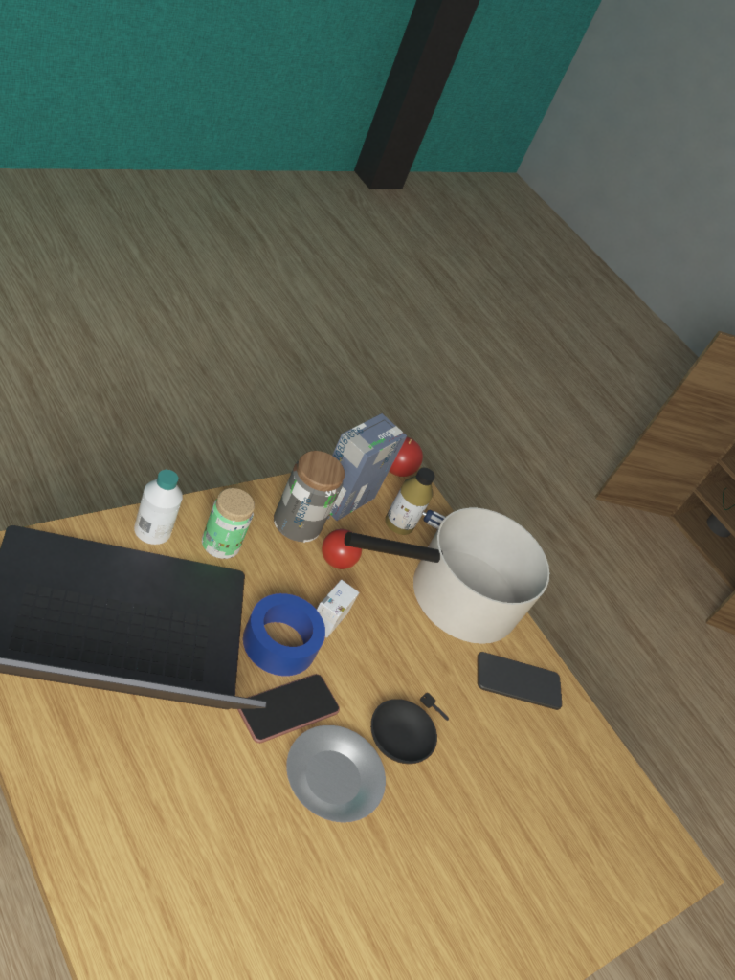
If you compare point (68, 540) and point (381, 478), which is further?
point (381, 478)

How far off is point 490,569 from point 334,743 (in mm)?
489

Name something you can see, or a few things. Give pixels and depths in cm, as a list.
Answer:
- laptop (120,619): 139.0 cm
- phone (290,708): 139.2 cm

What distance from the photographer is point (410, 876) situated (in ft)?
4.24

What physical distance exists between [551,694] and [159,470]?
1458 mm

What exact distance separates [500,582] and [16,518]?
130.7 cm

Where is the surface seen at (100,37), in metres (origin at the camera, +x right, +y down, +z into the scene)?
(-0.879, -1.486, 3.203)

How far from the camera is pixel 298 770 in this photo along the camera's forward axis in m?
1.33

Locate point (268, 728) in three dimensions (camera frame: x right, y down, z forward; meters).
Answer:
(-0.138, 0.333, 1.358)

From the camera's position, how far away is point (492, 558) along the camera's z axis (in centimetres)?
172.4

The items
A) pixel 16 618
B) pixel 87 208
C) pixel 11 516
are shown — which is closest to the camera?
pixel 16 618

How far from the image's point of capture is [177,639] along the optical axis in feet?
4.59

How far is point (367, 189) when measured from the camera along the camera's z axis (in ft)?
13.66

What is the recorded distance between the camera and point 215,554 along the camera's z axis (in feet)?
5.02

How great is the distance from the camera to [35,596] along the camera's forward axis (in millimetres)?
1369

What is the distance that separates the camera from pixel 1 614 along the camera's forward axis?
133.2 centimetres

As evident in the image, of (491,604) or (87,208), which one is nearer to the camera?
(491,604)

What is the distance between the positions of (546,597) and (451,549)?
1.22 metres
